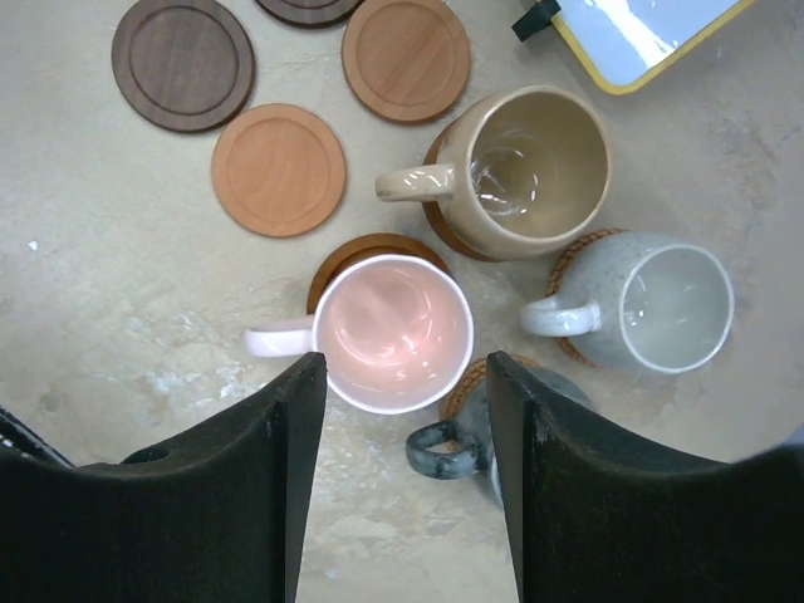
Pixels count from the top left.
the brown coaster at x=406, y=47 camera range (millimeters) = 339
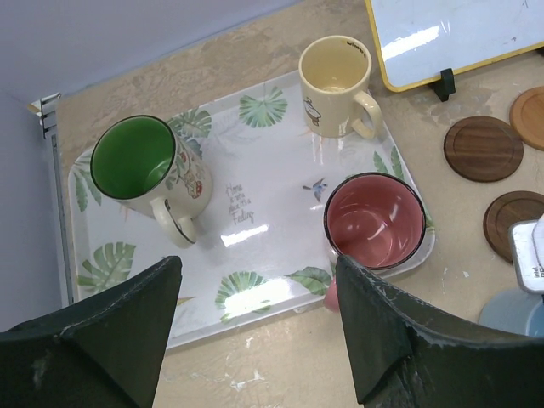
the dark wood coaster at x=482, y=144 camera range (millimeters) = 407
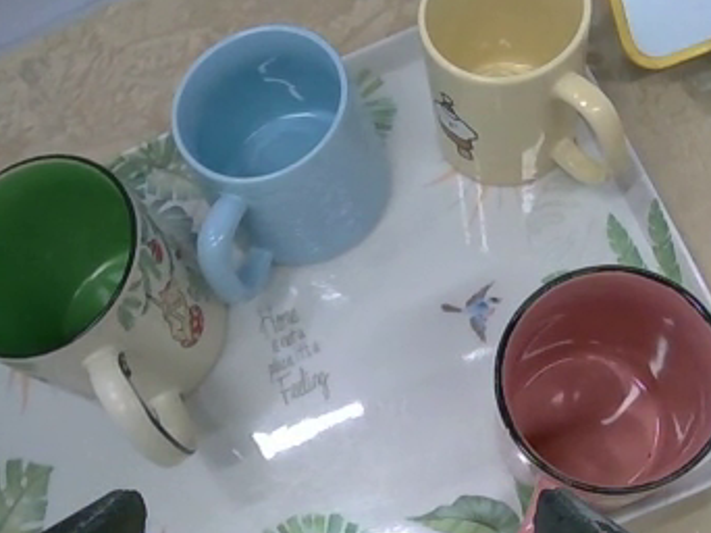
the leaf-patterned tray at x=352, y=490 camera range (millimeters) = 424
